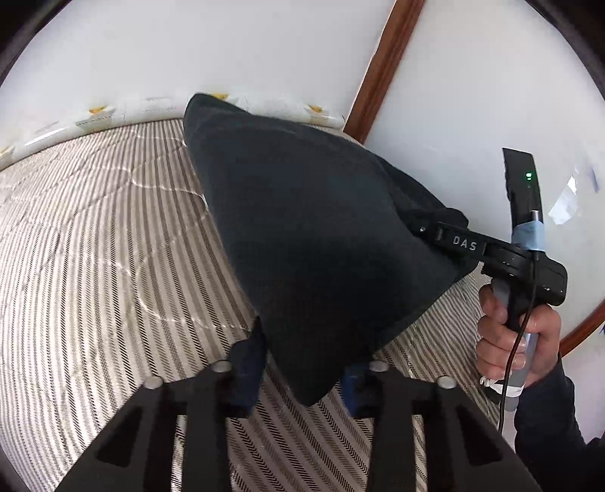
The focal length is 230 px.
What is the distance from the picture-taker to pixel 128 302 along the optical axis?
115 mm

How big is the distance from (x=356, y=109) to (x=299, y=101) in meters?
0.20

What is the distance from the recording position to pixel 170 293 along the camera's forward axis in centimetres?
13.0

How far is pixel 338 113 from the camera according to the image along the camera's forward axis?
54.2 cm

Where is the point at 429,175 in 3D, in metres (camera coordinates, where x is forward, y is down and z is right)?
(0.523, -0.222, 0.349)

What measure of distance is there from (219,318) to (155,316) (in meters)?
0.04

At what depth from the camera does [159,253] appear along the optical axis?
0.15 m

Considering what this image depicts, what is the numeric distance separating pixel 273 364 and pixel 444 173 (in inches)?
23.68

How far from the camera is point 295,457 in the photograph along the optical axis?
0.285 feet

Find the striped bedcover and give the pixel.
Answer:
(95, 235)

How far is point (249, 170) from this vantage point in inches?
5.33

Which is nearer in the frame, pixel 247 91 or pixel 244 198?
pixel 244 198

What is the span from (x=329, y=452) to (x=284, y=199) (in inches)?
5.69

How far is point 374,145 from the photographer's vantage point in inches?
24.89

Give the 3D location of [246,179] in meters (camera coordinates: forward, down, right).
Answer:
(0.132, -0.048, -0.032)

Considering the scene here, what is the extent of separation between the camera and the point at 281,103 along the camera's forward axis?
1.382 ft

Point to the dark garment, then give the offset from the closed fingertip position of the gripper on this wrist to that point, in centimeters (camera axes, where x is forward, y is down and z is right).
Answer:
(303, 235), offset (-1.1, -4.7, 0.2)

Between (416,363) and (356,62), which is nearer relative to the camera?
(416,363)

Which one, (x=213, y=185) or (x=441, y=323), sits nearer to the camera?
(x=213, y=185)
